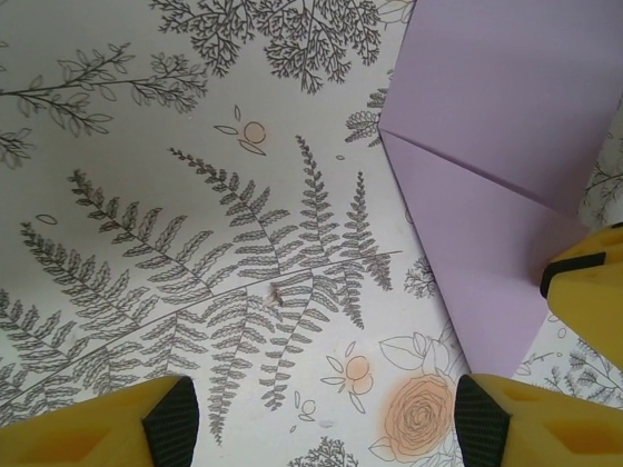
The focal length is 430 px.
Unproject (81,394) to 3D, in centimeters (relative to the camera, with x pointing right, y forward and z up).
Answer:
(-7.1, 13.4, -5.0)

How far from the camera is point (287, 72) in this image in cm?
15.0

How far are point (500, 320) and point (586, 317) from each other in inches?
1.95

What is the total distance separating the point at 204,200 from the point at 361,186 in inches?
2.36

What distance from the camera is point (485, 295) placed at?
19.4 centimetres

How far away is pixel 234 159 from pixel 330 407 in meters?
0.103

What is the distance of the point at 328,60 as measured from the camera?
15.6 centimetres

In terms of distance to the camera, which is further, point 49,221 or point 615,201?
point 615,201

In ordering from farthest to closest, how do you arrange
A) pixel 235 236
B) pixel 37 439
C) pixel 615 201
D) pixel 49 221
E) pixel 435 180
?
pixel 615 201 → pixel 435 180 → pixel 235 236 → pixel 49 221 → pixel 37 439

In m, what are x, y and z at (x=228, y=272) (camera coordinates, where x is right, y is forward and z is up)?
(-0.028, 0.149, -0.014)

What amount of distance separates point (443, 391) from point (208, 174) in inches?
5.58

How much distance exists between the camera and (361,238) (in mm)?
169

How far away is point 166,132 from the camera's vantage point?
0.446 ft

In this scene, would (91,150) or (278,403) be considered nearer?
(91,150)

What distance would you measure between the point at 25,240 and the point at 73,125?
36mm

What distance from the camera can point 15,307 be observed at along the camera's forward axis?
0.124 m

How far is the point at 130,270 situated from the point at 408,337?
0.114 metres

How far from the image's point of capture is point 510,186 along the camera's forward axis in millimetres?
199

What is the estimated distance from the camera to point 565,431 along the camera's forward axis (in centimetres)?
7.0

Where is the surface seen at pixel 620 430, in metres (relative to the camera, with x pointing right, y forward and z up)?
(0.047, 0.065, -0.030)

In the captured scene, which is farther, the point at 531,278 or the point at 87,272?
the point at 531,278

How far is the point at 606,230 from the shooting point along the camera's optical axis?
0.577ft

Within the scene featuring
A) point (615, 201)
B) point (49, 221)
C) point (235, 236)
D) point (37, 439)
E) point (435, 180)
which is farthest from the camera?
point (615, 201)
